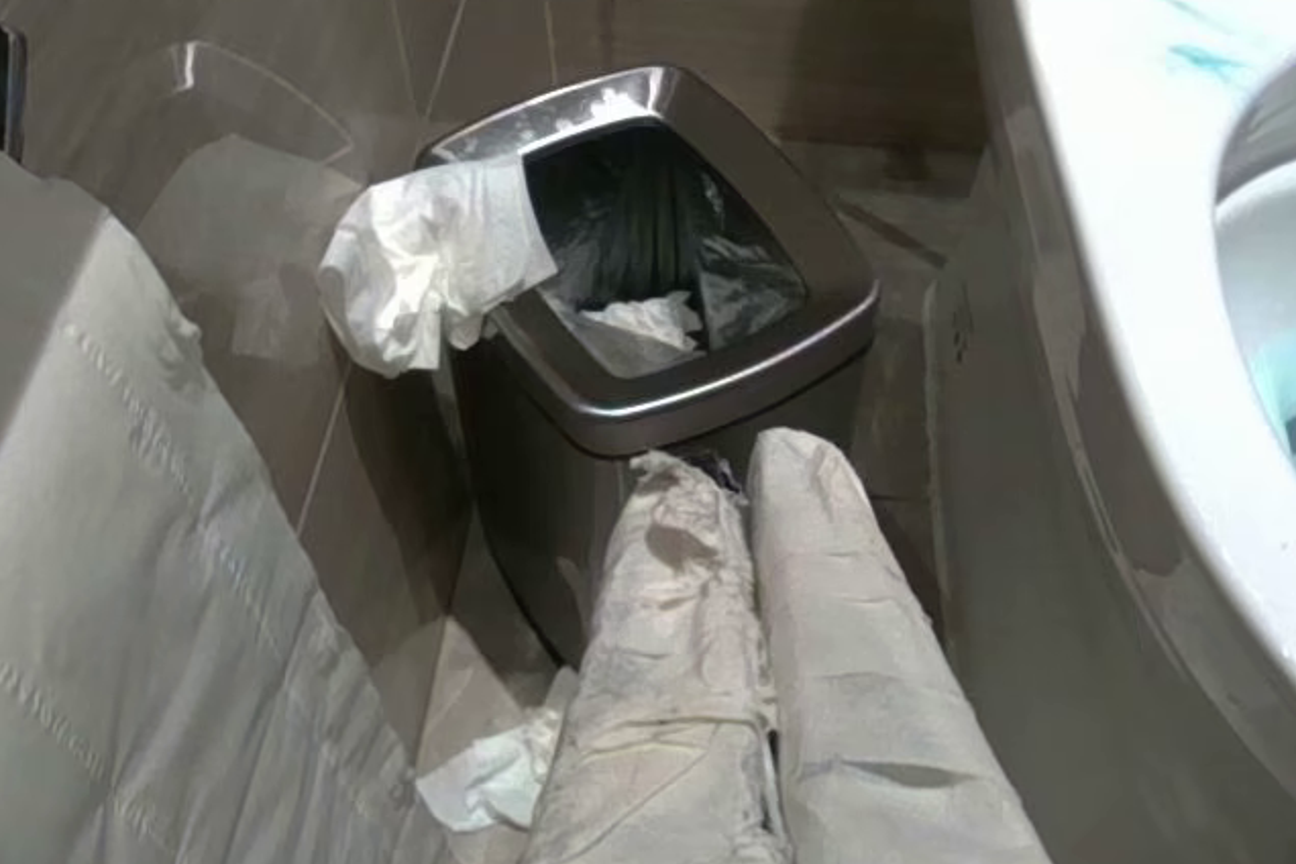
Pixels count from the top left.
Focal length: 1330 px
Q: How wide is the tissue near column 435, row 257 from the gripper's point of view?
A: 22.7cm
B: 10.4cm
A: B
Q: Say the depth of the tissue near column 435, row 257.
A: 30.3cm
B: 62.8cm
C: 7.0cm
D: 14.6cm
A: B
